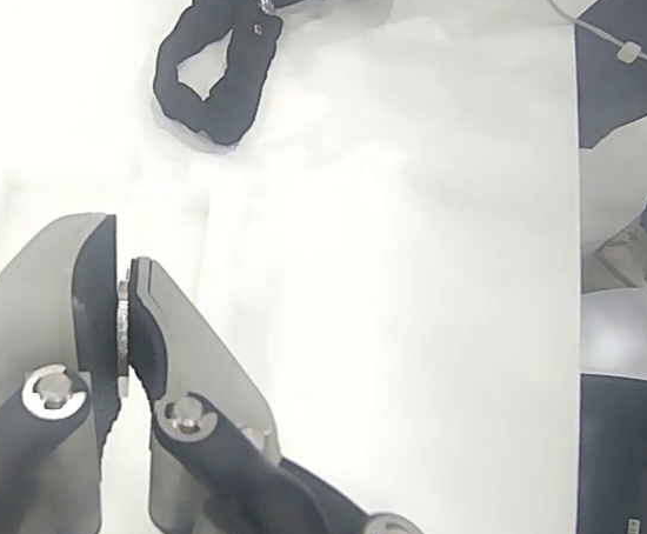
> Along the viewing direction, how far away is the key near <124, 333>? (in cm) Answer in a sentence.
Along the camera's viewing axis, the key near <124, 333> is 10.9 cm out.
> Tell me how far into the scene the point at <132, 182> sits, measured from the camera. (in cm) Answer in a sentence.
The camera is separated from the point at <132, 182> by 35.1 cm.
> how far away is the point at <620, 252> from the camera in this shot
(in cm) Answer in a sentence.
The camera's distance to the point at <620, 252> comes out to 116.0 cm.
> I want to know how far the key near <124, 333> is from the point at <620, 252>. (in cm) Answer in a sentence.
From the key near <124, 333> to the point at <620, 252> it is 118.0 cm.
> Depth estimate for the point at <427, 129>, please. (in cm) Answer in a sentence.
The camera is separated from the point at <427, 129> by 41.8 cm.
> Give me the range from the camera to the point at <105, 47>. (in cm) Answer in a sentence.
The point at <105, 47> appears at a camera distance of 39.0 cm.
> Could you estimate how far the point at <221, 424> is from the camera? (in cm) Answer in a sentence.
Relative to the camera, the point at <221, 424> sits at a depth of 8.9 cm.
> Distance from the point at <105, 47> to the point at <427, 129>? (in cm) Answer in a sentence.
Measured in 3D, the distance from the point at <427, 129> to the point at <105, 47> is 23.4 cm.
